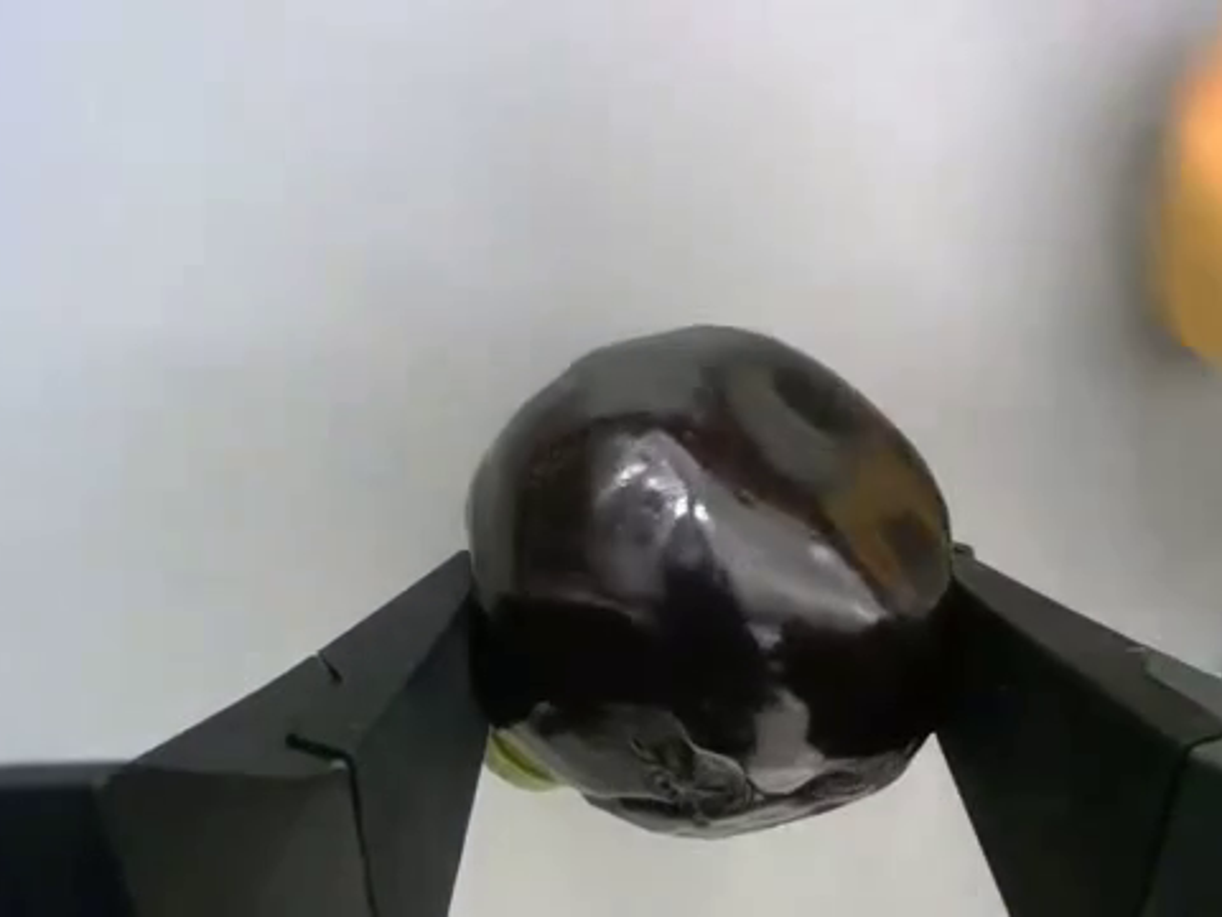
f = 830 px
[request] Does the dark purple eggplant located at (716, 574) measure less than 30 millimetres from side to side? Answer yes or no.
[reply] No
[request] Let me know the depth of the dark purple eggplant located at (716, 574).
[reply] 0.083 metres
